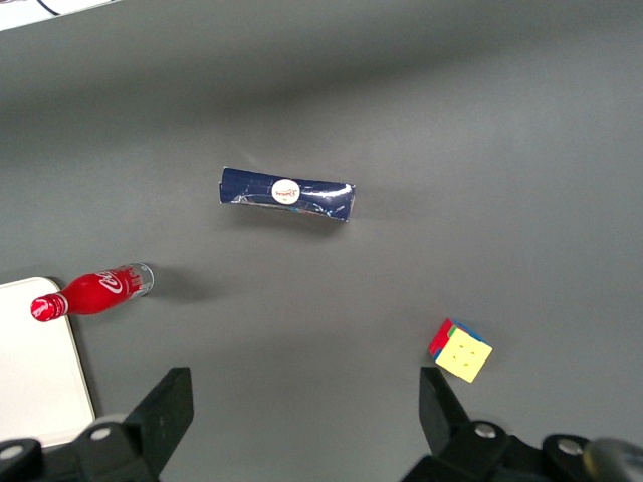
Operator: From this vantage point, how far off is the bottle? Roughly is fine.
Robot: ~469 mm.
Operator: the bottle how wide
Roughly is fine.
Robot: ~50 mm.
